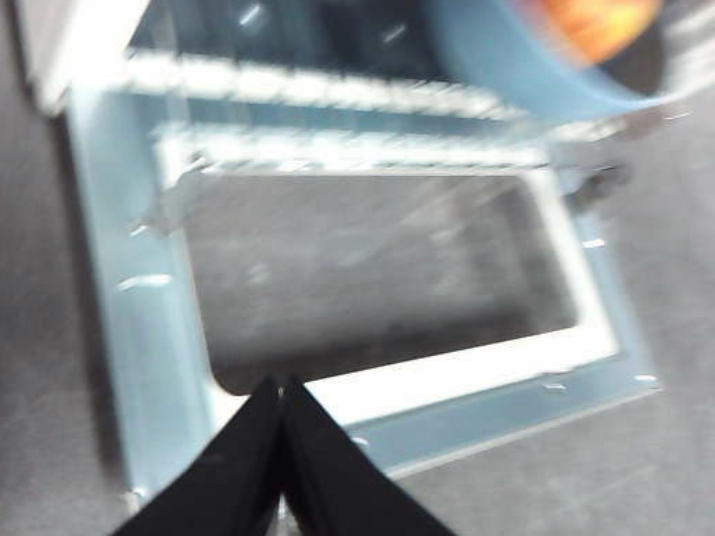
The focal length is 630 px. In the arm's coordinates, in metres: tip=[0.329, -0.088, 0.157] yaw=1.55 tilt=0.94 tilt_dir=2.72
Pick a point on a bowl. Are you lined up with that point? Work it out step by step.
Bowl: pixel (492, 45)
Where the gripper would land if lowered straight down: (145, 460)
Offset right in the picture ≈ 0.115 m
Offset up in the picture ≈ 0.166 m
Picture right, in the arm's axes = (cos(yaw), sin(yaw)) = (cos(1.55), sin(1.55)) = (0.021, 1.000)
Picture up, in the arm's axes = (-sin(yaw), cos(yaw)) = (-1.000, 0.021)
Move = offset right × picture right + offset up × picture up = 0.115 × (0.021, 1.000) + 0.166 × (-1.000, 0.021) = (-0.164, 0.118) m
Target = tip + move = (0.329, -0.088) + (-0.164, 0.118) = (0.165, 0.030) m
Distance to move = √((-0.164)² + 0.118²) = 0.202 m
Lined up (within 0.02 m)? 0.202 ≥ 0.02, so no
